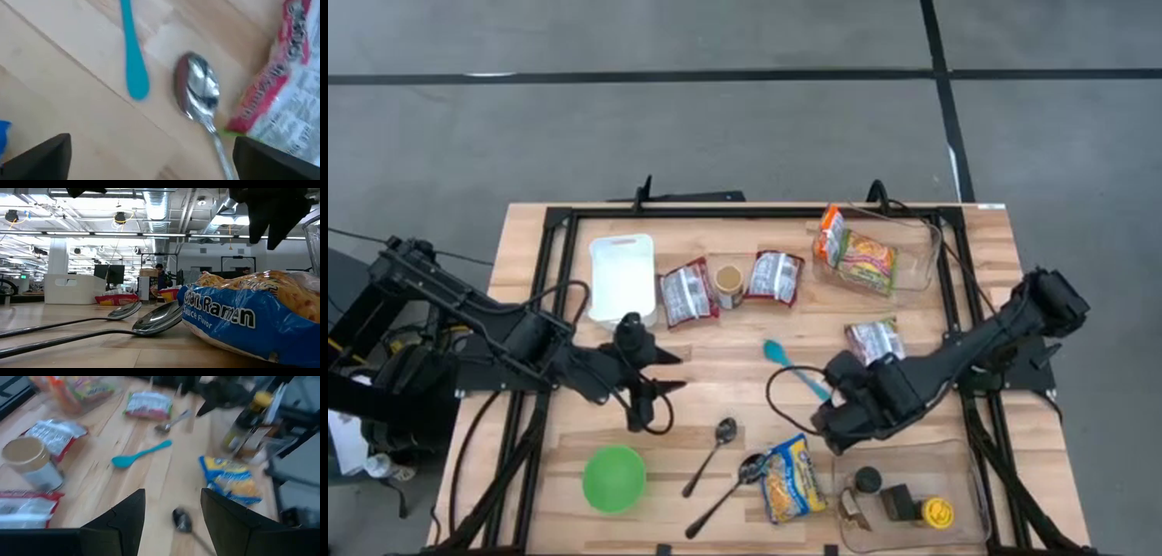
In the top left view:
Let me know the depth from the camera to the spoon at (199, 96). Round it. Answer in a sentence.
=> In this image, the depth of the spoon at (199, 96) is roughly 22 centimetres.
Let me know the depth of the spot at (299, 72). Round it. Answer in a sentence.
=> In this image, the depth of the spot at (299, 72) is roughly 21 centimetres.
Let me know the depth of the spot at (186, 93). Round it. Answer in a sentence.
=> In this image, the depth of the spot at (186, 93) is roughly 22 centimetres.
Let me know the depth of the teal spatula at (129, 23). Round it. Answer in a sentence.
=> In this image, the depth of the teal spatula at (129, 23) is roughly 22 centimetres.
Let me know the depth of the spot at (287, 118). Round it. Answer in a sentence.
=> In this image, the depth of the spot at (287, 118) is roughly 21 centimetres.
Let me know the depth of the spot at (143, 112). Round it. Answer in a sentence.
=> In this image, the depth of the spot at (143, 112) is roughly 23 centimetres.
